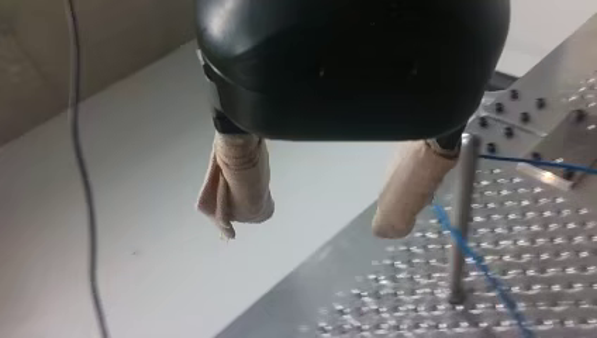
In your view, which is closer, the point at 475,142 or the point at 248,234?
the point at 475,142

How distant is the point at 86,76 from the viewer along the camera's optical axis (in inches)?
85.29

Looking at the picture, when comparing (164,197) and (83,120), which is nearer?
(164,197)

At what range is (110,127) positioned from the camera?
194.8cm

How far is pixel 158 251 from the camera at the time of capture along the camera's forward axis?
135.8 centimetres

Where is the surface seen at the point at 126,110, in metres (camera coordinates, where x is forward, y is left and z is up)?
(2.033, 0.840, 0.340)

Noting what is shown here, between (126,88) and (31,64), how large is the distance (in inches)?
16.37

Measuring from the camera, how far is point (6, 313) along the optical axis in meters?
1.306

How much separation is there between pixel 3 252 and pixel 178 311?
777 mm

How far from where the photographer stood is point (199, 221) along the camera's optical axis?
55.59 inches

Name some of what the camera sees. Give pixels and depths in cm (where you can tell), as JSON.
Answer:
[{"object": "thin post", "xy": [461, 211], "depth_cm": 26.1}, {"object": "blue cable", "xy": [468, 247]}]

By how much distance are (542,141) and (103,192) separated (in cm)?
155.9

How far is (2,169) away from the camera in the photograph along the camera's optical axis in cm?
188.7

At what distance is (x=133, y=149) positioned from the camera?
178.2cm

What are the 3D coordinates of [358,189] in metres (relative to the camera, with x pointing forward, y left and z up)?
(1.368, -0.176, -0.023)

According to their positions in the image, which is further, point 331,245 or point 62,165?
point 62,165

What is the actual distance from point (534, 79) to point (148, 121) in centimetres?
172.0

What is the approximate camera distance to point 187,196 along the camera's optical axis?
4.950 ft
